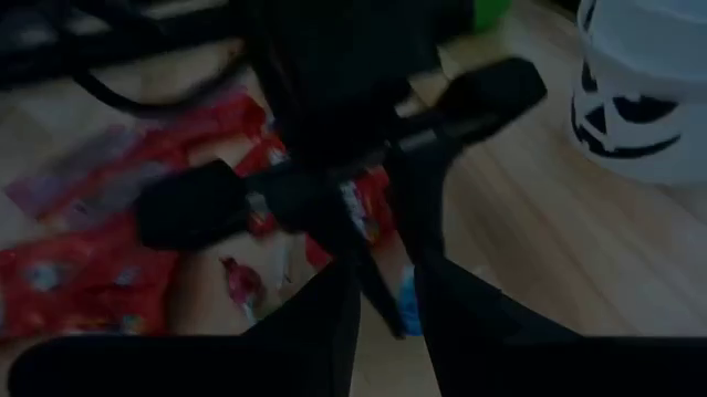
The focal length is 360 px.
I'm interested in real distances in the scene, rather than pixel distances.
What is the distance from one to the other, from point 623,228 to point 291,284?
22.2 centimetres

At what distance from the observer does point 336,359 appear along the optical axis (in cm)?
6.2

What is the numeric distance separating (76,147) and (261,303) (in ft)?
0.878

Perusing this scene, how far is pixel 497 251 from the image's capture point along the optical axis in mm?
233

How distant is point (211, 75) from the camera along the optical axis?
41.3cm

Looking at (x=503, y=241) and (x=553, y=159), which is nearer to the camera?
(x=503, y=241)

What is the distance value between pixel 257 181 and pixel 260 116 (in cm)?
21.9

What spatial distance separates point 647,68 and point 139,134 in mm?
402

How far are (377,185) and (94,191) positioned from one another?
236 millimetres

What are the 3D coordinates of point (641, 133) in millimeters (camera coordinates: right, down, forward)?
(188, -43, 232)

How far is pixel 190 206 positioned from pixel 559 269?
21.1cm

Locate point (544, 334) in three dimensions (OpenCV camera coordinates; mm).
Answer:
(31, 22, 57)

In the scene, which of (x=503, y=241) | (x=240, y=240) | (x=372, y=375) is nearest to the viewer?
(x=372, y=375)

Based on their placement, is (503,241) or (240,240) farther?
(240,240)

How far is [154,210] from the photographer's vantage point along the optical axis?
0.137 metres

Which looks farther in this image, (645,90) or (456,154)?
(645,90)

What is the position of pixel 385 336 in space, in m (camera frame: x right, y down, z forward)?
(0.018, 0.079, 0.205)

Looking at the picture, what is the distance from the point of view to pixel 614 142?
24.9 centimetres

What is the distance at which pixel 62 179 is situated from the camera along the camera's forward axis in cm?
31.4

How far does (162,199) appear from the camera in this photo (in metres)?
0.139

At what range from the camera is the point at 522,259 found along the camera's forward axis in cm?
22.7

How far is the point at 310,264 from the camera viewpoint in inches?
9.44

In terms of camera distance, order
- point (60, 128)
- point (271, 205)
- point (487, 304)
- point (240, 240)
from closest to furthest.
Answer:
1. point (487, 304)
2. point (271, 205)
3. point (240, 240)
4. point (60, 128)
